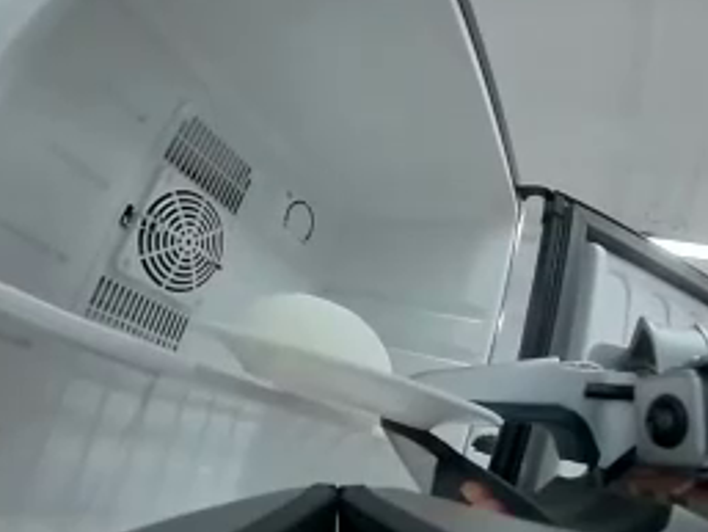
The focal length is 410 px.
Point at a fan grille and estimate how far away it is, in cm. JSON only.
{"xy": [180, 227], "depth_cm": 31.1}
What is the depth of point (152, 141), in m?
0.288
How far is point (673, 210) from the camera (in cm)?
278.8
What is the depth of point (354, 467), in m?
0.348
